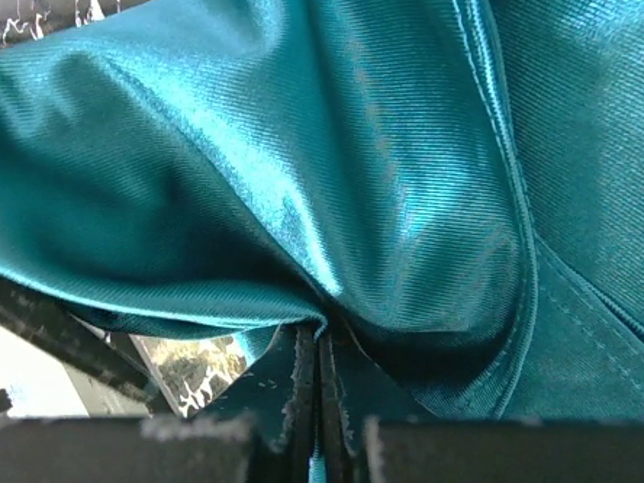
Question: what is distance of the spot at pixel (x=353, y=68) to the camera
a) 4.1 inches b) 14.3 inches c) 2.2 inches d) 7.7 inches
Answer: a

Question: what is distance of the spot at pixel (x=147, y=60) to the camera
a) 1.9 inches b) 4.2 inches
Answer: b

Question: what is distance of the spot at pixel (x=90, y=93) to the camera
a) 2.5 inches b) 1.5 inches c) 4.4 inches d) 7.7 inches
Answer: c

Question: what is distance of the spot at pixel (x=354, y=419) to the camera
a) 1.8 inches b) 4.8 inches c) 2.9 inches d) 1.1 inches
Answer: c

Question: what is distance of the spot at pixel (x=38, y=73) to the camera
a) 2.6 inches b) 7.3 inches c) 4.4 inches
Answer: c

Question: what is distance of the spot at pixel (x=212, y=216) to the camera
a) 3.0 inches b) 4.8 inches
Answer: b

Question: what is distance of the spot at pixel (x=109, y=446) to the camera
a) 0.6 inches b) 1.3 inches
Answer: b

